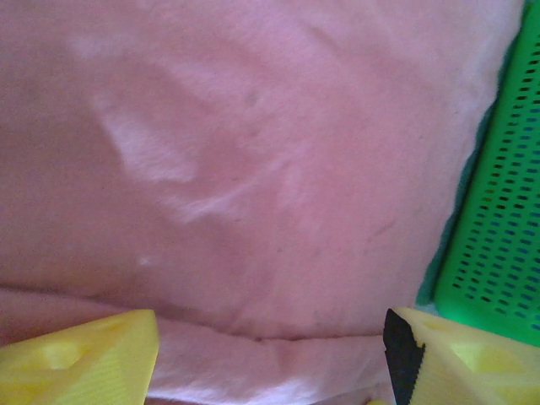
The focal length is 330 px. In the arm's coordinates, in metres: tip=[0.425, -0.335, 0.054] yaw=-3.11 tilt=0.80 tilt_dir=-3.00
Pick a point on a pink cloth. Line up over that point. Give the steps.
Pink cloth: pixel (237, 168)
Spot straight below the gripper: (200, 277)
Error right in the image ≈ 0.018 m
Error up in the image ≈ 0.035 m
Image right, in the arm's axes = (cos(yaw), sin(yaw)) = (cos(-3.11), sin(-3.11)) = (-1.000, -0.032)
Image up, in the arm's axes = (-sin(yaw), cos(yaw)) = (0.032, -1.000)
Move = error right × image right + error up × image up = 0.018 × (-1.000, -0.032) + 0.035 × (0.032, -1.000) = (-0.017, -0.036) m
New position = tip + move = (0.425, -0.335) + (-0.017, -0.036) = (0.408, -0.371) m
Length of the move = √((-0.017)² + (-0.036)²) = 0.040 m
Lined up before the move (within 0.02 m)? 0.040 ≥ 0.02, so no
